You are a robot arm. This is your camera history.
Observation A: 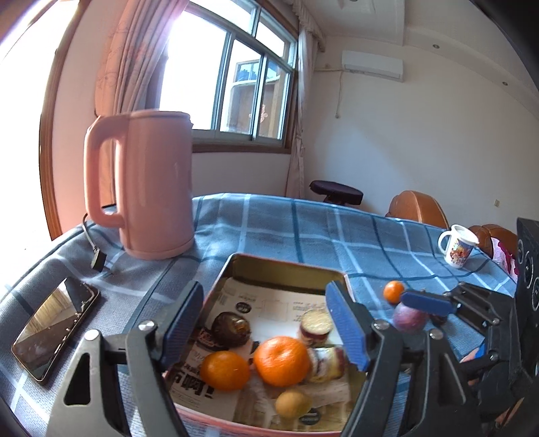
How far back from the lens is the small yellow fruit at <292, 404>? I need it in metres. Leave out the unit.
0.110
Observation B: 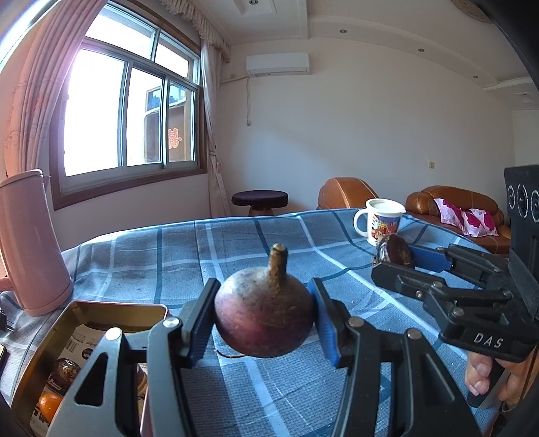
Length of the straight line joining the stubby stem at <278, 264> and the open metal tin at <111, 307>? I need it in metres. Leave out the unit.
0.218
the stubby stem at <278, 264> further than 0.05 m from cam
yes
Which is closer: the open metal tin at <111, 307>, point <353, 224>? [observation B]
open metal tin at <111, 307>
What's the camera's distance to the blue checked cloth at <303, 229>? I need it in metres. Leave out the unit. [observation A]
0.414
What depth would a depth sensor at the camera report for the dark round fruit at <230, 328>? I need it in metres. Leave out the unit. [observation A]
0.176
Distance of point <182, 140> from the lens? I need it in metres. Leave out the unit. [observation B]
1.968
